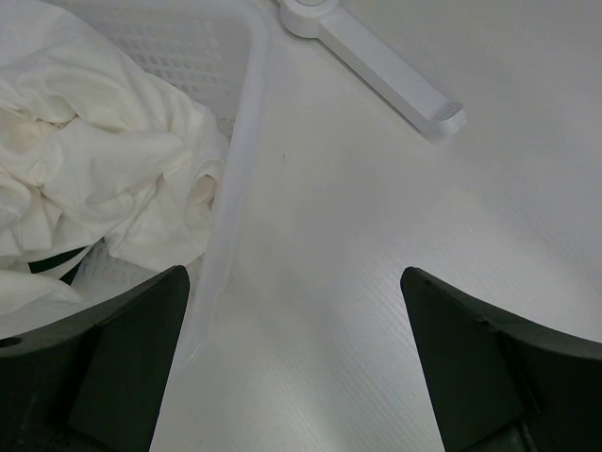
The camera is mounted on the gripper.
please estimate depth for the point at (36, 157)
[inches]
around 10.4 inches
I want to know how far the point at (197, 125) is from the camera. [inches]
around 13.1 inches
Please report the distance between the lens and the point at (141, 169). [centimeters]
around 27.4 centimeters
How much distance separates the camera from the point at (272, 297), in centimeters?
around 31.8 centimeters
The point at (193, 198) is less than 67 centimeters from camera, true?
yep
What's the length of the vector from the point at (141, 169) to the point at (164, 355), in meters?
around 0.190 meters
